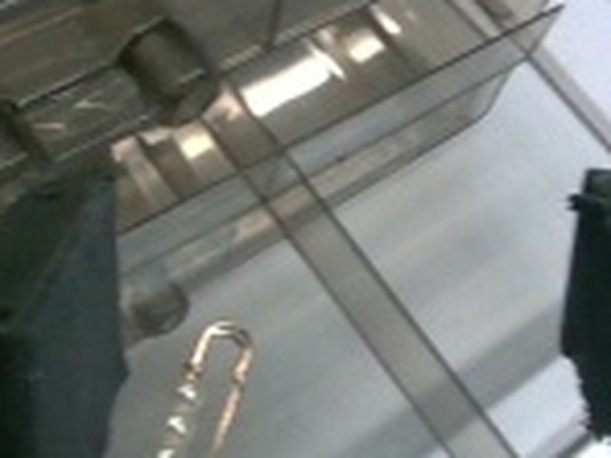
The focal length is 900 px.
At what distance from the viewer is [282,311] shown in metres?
0.199

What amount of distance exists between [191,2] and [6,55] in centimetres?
2.7

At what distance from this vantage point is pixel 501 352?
8.08 inches

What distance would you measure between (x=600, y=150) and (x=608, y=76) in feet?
0.087

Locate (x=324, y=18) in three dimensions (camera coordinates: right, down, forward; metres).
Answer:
(0.003, -0.034, 0.144)

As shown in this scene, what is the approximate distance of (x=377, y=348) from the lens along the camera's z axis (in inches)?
7.86

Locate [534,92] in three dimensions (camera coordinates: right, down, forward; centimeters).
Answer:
(6.2, -3.7, 24.6)

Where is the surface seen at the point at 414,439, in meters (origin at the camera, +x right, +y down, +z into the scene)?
(0.023, 0.044, 0.191)

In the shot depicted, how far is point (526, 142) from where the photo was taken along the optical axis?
0.237 m

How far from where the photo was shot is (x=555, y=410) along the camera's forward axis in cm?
20.1

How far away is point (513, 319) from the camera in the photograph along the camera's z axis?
21.0cm

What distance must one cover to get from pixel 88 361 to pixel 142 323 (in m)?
0.087

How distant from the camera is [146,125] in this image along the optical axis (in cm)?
11.7

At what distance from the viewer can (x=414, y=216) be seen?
8.62 inches

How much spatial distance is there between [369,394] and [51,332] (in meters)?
0.125

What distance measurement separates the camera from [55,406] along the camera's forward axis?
78mm

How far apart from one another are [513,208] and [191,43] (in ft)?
0.421
